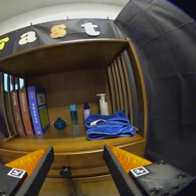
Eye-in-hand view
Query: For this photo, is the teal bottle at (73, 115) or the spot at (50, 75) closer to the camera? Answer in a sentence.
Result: Between the teal bottle at (73, 115) and the spot at (50, 75), the one closer to the camera is the teal bottle at (73, 115).
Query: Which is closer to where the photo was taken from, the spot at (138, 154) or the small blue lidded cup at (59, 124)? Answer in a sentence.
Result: Out of the spot at (138, 154) and the small blue lidded cup at (59, 124), closest to the camera is the spot at (138, 154).
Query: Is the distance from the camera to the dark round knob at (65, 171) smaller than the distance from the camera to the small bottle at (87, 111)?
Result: yes
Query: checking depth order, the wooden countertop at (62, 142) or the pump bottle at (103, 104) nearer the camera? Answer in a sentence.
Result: Of the wooden countertop at (62, 142) and the pump bottle at (103, 104), the one in front from the camera's view is the wooden countertop.
